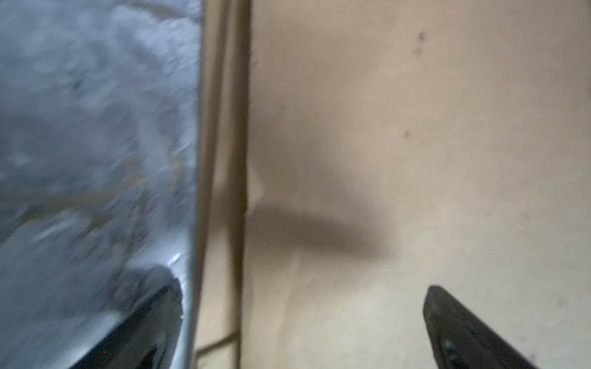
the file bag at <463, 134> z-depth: 11.8 centimeters
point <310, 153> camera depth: 11.2 centimeters
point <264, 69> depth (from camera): 10.4 centimeters
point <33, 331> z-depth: 7.6 centimeters
